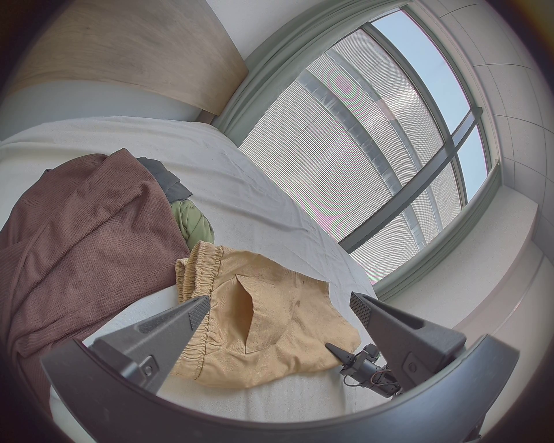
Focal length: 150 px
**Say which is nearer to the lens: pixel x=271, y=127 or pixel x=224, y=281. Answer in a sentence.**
Pixel x=224, y=281 is nearer.

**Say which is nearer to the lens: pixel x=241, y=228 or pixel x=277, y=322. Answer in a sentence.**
Pixel x=277, y=322 is nearer.

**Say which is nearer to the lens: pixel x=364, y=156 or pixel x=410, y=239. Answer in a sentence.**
Pixel x=364, y=156 is nearer.

